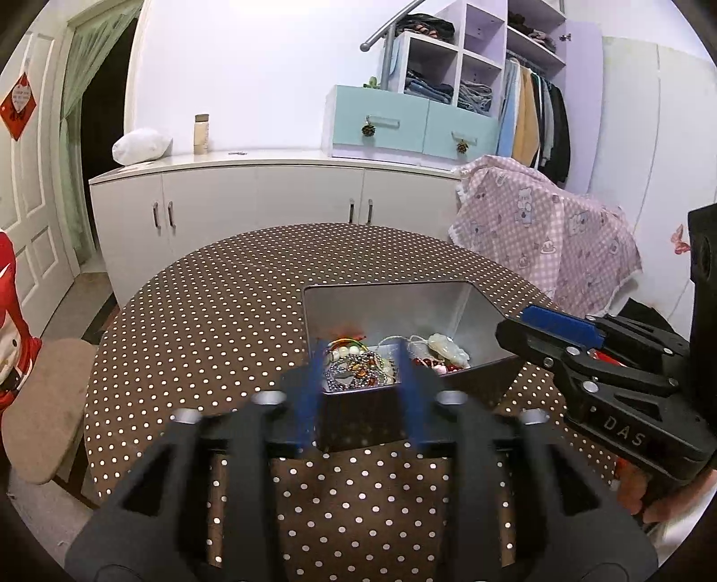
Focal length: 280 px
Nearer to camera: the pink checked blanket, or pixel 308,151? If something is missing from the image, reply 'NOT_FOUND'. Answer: Closer: the pink checked blanket
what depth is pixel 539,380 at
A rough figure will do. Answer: Its depth is about 0.21 m.
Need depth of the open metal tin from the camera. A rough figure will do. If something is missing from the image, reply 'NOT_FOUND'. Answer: 0.21 m, roughly.
